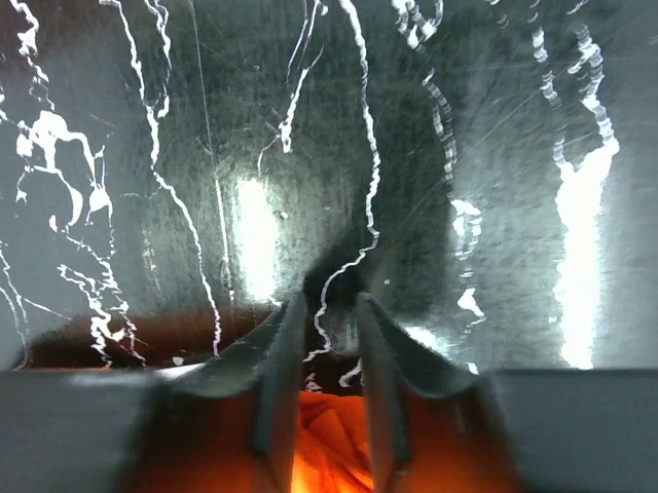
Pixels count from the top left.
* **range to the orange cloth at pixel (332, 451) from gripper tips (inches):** 2
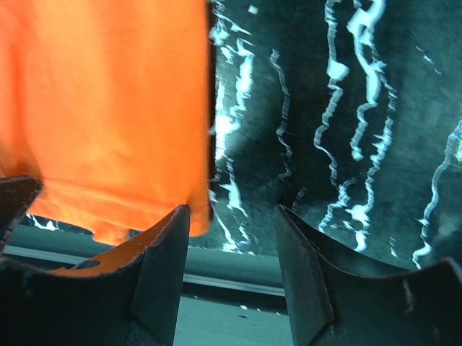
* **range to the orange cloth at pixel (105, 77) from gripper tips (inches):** 4
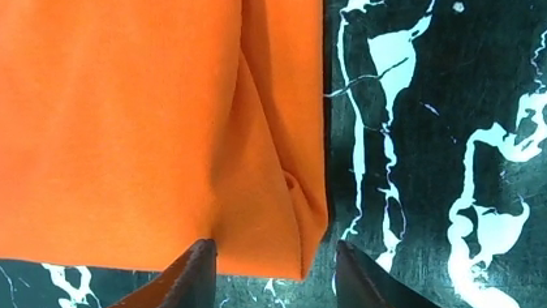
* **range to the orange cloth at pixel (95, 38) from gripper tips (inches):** 3
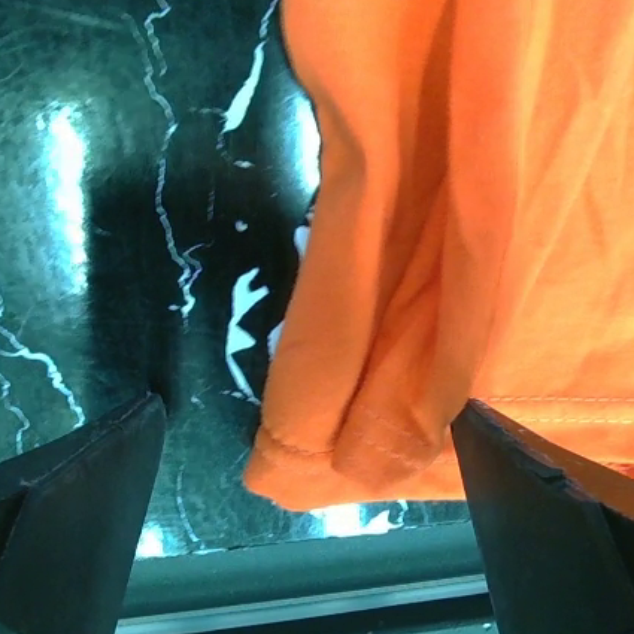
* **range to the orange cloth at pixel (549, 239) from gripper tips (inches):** 3
